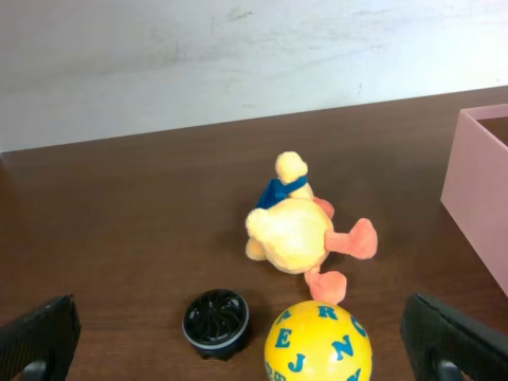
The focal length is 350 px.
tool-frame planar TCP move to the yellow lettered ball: 4.6 centimeters to the right, then 10.1 centimeters down
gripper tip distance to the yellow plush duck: 19.5 centimeters
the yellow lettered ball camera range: 20.6 centimeters
